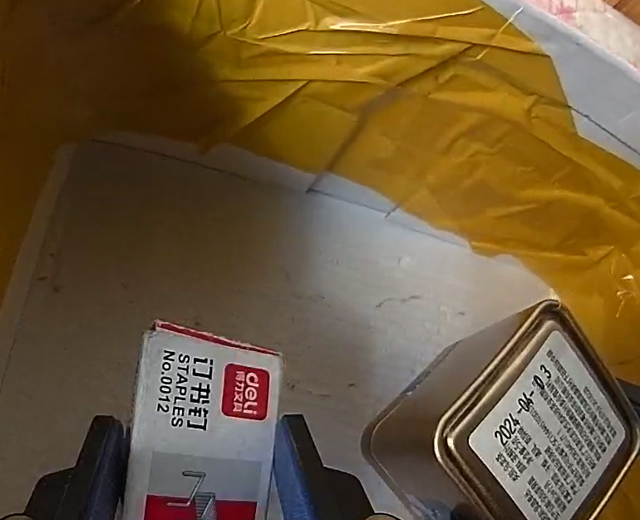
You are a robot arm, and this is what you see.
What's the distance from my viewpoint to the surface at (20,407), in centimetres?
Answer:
roughly 14.2 centimetres
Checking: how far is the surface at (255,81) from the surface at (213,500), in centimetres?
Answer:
roughly 10.7 centimetres
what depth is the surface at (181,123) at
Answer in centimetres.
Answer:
roughly 15.9 centimetres
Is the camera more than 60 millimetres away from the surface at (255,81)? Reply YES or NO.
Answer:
YES
